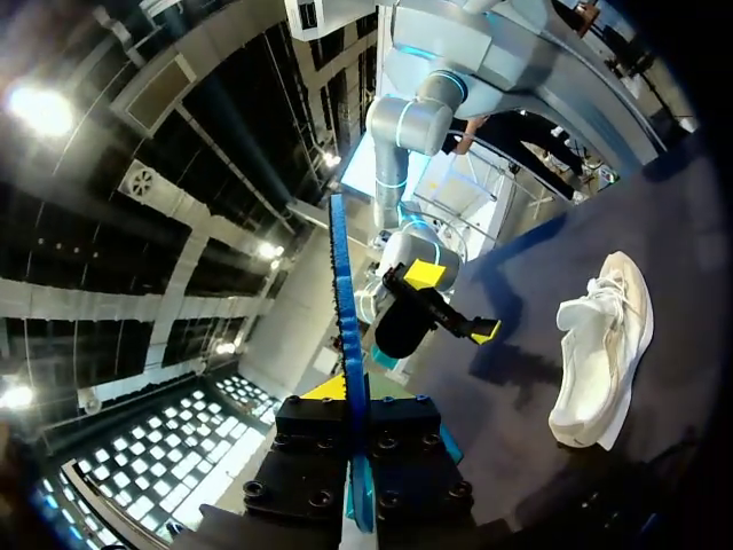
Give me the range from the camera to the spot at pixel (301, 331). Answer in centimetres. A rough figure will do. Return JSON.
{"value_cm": 730}
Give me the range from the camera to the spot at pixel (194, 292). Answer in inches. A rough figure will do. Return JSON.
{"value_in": 183}
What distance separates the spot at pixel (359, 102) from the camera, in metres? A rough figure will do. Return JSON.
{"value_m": 5.30}
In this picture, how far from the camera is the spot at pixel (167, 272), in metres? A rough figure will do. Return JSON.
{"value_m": 3.60}
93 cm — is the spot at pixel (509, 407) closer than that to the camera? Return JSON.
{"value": true}
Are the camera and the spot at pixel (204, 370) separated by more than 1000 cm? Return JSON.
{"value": false}
